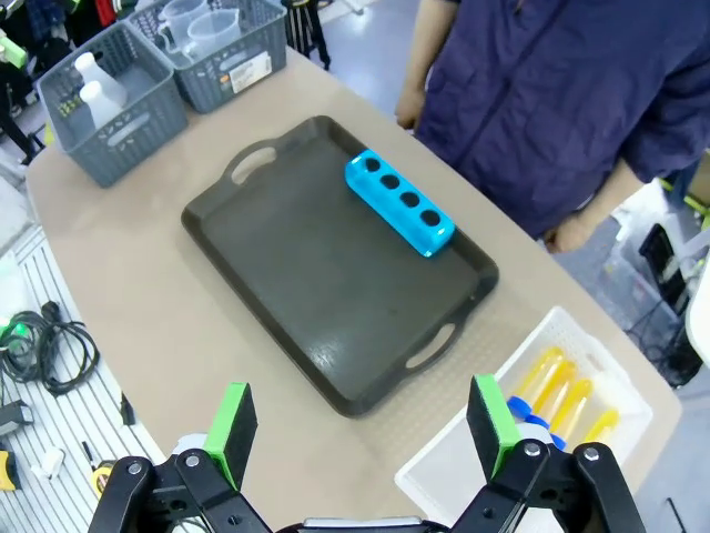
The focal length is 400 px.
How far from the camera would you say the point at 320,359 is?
50.4cm

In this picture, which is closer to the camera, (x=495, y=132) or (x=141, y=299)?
(x=141, y=299)

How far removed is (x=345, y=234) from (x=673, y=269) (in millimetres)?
1534

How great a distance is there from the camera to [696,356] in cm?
131.6

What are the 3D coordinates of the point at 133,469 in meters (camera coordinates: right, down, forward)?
(-0.057, 0.050, 0.084)

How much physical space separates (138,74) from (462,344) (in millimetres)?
829

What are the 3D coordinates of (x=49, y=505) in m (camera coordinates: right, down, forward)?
(-0.597, 0.451, 0.520)

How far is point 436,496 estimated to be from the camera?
0.444 metres

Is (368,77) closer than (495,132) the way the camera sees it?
No

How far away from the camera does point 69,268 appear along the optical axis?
21.81 inches

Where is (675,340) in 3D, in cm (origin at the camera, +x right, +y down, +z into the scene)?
(141.3, 29.3, 136.6)

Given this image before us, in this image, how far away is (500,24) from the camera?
453 millimetres

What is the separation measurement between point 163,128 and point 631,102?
728 millimetres

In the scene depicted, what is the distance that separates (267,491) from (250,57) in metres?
0.676

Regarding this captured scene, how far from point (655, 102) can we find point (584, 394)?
42.0 centimetres

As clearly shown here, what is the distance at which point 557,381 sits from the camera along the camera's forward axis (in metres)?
0.466

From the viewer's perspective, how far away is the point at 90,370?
0.618m

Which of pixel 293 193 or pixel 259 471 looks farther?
pixel 293 193

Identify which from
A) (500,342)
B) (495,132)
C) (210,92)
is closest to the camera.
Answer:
(500,342)

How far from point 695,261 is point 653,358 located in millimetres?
495

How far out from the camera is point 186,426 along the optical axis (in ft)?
1.552

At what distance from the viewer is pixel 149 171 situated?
619mm

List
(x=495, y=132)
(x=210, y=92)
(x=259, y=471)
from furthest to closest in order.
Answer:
1. (x=210, y=92)
2. (x=495, y=132)
3. (x=259, y=471)
